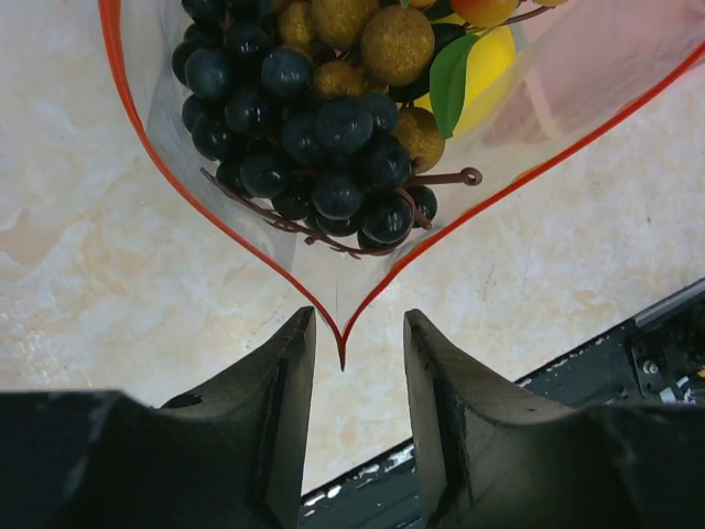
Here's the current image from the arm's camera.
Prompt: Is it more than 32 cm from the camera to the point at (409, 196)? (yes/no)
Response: no

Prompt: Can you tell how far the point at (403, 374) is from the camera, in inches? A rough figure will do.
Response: 14 in

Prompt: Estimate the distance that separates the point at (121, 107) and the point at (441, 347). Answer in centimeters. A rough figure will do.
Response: 26 cm

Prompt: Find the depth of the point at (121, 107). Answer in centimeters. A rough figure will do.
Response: 27 cm

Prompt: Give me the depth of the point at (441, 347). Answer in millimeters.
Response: 107 mm

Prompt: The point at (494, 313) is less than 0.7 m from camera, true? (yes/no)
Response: yes

